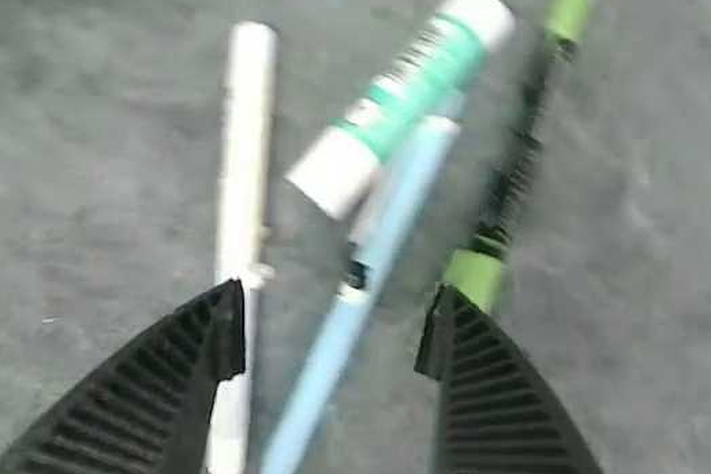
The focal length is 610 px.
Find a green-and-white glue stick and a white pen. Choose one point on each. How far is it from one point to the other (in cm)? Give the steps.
Green-and-white glue stick: pixel (471, 21), depth: about 18.6 cm
White pen: pixel (250, 60), depth: about 18.6 cm
Gap across the image: about 6.8 cm
Depth gap = 18.6 - 18.6 = 0.0 cm
Distance = sqrt(gap across the image^2 + depth gap^2) = sqrt(6.8^2 + 0.0^2) = 6.8 cm
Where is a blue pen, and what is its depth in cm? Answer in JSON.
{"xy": [386, 221], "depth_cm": 19.7}
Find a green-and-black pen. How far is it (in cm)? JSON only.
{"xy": [475, 272], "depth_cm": 19.8}
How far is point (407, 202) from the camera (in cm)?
19.6
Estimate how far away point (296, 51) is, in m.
0.195
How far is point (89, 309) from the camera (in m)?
0.193
